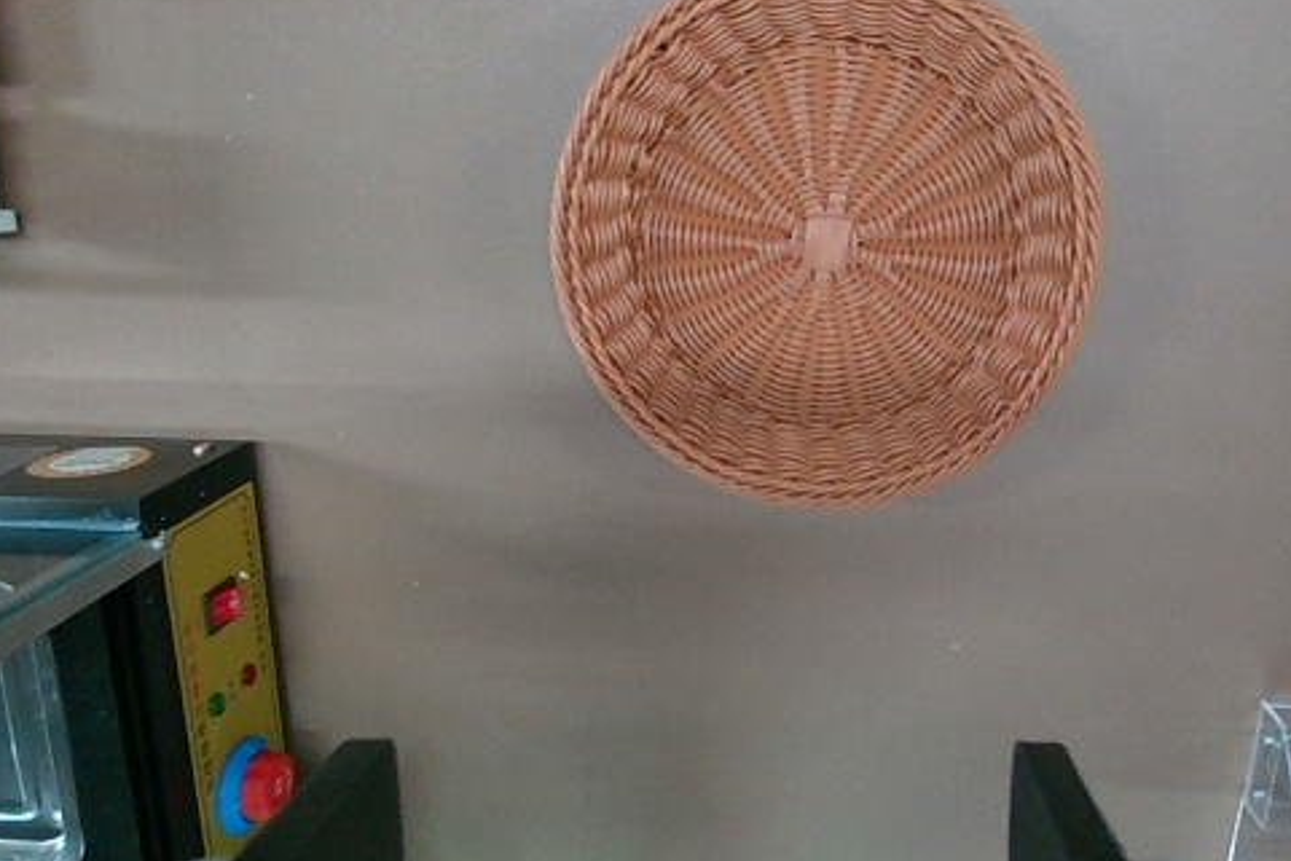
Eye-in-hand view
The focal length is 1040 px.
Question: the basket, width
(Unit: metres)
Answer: 0.291 m

